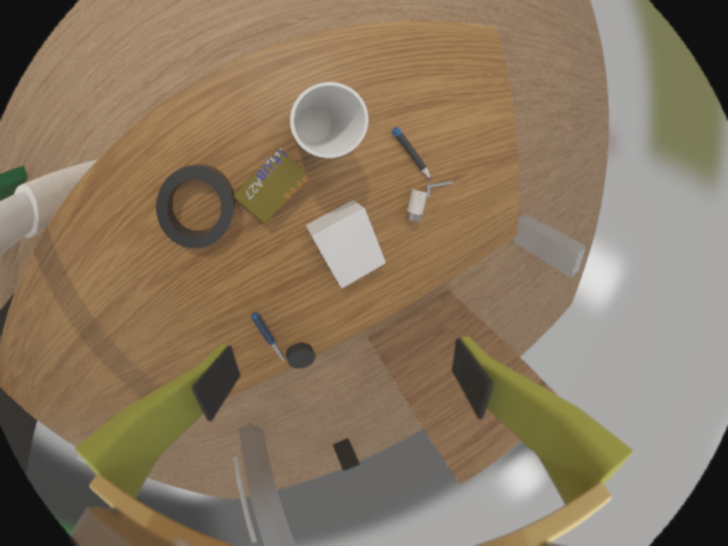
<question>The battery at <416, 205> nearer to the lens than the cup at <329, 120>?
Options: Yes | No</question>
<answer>No</answer>
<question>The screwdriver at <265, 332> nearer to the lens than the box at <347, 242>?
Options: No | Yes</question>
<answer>No</answer>
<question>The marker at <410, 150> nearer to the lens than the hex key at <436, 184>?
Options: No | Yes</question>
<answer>Yes</answer>
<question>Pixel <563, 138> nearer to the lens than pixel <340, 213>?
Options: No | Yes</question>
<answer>No</answer>
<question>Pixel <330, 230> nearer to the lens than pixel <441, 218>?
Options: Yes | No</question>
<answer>Yes</answer>
